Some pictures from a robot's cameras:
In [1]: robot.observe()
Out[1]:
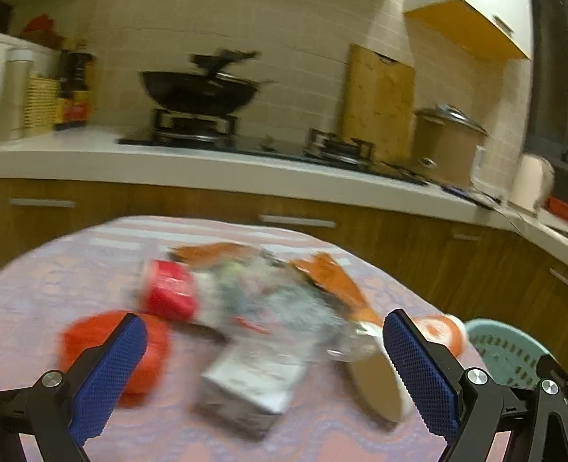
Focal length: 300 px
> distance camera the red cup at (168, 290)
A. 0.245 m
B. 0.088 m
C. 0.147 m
A
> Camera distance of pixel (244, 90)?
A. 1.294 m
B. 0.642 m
B
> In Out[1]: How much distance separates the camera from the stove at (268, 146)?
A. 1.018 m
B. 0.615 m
B
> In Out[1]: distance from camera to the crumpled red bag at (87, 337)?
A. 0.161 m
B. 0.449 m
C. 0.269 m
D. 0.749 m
A
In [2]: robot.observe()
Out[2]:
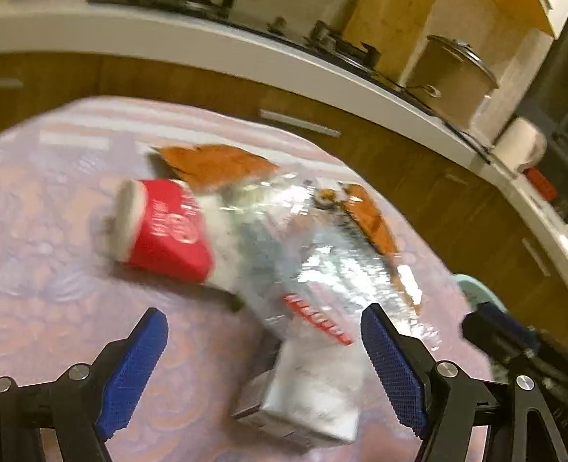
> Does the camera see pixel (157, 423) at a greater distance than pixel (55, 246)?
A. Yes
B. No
B
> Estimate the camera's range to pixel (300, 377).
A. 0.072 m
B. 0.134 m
B
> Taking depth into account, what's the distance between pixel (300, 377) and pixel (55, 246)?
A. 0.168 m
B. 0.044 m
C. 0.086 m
A
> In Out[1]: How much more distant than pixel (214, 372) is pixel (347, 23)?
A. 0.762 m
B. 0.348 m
A
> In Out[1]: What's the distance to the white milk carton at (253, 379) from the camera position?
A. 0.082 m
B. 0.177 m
B
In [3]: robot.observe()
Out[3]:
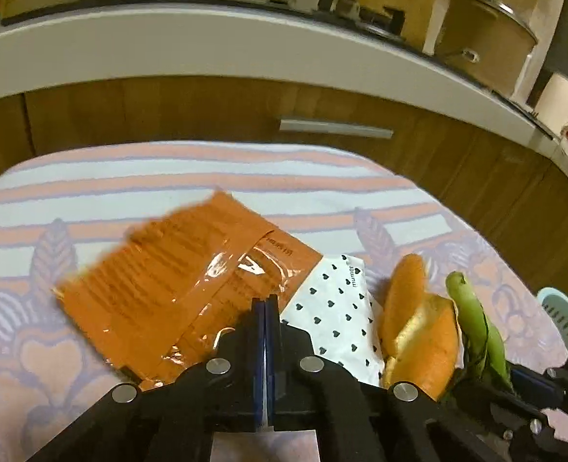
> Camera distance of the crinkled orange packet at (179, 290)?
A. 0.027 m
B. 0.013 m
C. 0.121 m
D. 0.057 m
C
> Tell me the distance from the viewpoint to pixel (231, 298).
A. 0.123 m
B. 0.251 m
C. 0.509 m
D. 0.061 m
A
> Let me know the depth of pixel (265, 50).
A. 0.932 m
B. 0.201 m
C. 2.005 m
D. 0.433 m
B
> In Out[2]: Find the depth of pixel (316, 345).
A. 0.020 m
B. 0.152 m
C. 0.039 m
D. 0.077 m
B
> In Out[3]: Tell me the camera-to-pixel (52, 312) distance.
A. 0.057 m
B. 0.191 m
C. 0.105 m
C
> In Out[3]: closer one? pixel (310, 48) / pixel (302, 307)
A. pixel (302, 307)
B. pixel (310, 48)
A
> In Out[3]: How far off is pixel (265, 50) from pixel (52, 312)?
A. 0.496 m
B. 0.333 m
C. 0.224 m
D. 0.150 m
C
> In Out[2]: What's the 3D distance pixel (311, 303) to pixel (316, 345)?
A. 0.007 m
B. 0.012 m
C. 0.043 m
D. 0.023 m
D
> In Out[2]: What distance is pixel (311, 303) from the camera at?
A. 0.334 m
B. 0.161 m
B
